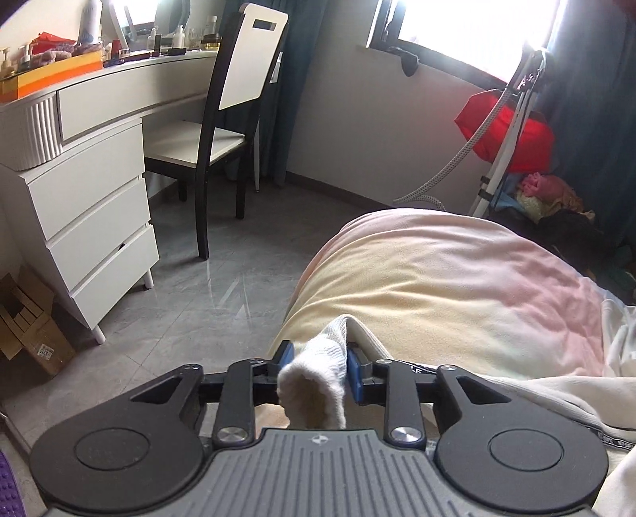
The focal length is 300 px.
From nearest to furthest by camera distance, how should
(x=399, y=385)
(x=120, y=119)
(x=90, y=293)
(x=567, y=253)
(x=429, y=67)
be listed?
(x=399, y=385), (x=120, y=119), (x=90, y=293), (x=567, y=253), (x=429, y=67)

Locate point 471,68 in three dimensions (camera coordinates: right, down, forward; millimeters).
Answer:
(721, -1003, 1011)

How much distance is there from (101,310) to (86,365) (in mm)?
214

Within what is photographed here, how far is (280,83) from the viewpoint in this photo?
4.081 feet

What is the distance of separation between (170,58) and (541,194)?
1405 millimetres

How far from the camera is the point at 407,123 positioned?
124.9 cm

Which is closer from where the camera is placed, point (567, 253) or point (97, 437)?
point (97, 437)

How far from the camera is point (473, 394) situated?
81 mm

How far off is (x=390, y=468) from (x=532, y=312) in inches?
13.08

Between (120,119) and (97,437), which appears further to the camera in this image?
(120,119)

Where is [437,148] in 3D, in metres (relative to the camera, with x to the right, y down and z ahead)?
(0.568, -0.626, 1.261)

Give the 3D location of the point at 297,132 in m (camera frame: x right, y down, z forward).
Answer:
(-0.129, -0.789, 1.465)

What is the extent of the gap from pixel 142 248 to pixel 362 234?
754 mm

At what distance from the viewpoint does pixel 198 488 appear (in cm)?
4.2

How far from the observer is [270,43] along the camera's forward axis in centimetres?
75.0

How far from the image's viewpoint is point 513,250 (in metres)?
0.351

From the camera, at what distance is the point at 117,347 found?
0.781 meters

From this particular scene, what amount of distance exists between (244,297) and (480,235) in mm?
855

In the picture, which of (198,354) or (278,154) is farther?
(278,154)

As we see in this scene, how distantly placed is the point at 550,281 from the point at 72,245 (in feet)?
3.161

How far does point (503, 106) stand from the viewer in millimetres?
776

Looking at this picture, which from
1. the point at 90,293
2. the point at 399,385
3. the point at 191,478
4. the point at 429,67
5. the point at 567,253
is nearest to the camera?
the point at 191,478

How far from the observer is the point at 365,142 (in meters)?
1.378
